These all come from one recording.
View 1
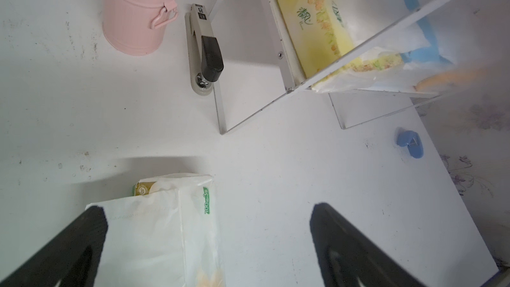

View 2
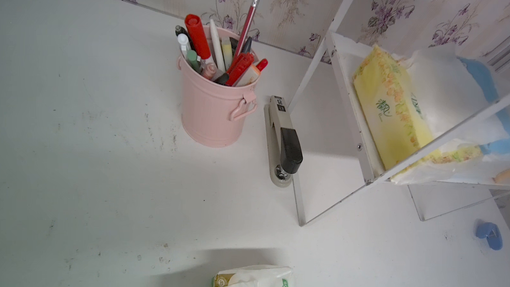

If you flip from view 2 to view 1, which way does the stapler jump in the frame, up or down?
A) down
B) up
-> B
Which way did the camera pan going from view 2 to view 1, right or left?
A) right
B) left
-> A
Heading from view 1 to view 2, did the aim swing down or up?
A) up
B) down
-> A
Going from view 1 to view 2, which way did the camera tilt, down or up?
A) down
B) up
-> B
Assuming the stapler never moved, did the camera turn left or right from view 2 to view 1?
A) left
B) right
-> B
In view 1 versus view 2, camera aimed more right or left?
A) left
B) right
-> B
